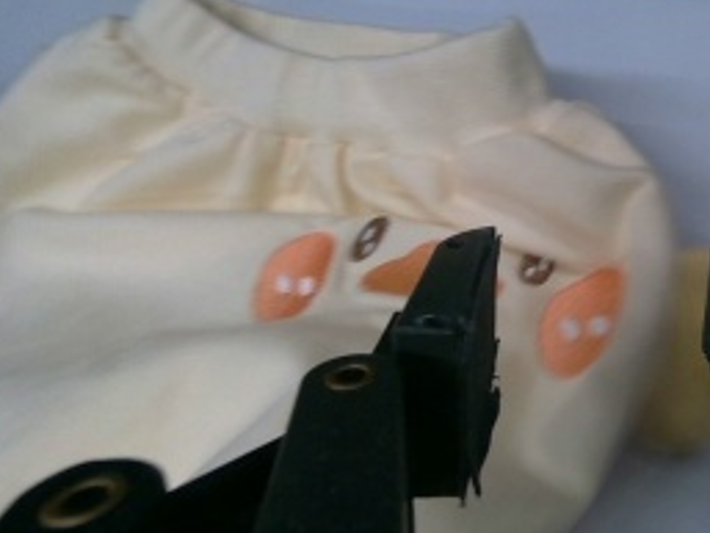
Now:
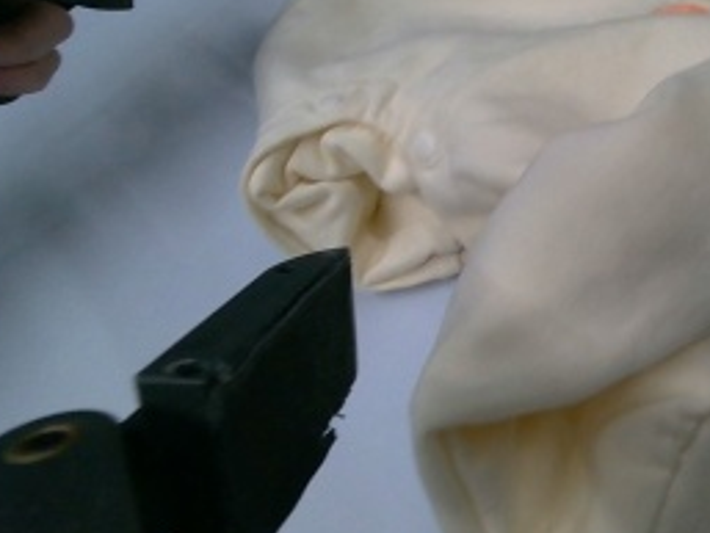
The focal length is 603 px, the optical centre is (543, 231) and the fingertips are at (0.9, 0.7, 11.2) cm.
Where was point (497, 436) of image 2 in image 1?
out of view
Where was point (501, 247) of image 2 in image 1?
out of view
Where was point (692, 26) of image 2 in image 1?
[225, 362]
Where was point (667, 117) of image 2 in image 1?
out of view
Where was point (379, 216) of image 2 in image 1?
out of view
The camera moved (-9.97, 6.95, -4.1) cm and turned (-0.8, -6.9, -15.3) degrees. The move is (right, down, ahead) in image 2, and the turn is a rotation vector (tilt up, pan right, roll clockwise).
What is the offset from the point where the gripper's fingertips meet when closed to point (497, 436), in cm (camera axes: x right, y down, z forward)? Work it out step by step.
Match in image 1: out of view, so can't triangulate
Depth ≈ 12.3 cm
Right of the camera = (x − centre x) × depth ÷ focal length = (497 − 543) × 12.3 ÷ 603 = -0.9 cm
Down from the camera = (y − centre y) × depth ÷ focal length = (436 − 231) × 12.3 ÷ 603 = 4.2 cm
From the fingertips = (right, down, depth) − fingertips = (-0.9, 4.2, 12.3) − (0.9, 0.7, 11.2) = (-1.8, 3.5, 1.1) cm
If I closed now, would that point be between the fingertips? no
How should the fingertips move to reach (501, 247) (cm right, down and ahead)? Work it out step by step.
Match in image 1: out of view, so can't triangulate
Depth ≈ 11.6 cm
Right of the camera = (x − centre x) × depth ÷ focal length = (501 − 543) × 11.6 ÷ 603 = -0.8 cm
Down from the camera = (y − centre y) × depth ÷ focal length = (247 − 231) × 11.6 ÷ 603 = 0.3 cm
From the fingertips = (right, down, depth) − fingertips = (-0.8, 0.3, 11.6) − (0.9, 0.7, 11.2) = (-1.7, -0.4, 0.4) cm
If I closed now, would that point be between the fingertips? yes
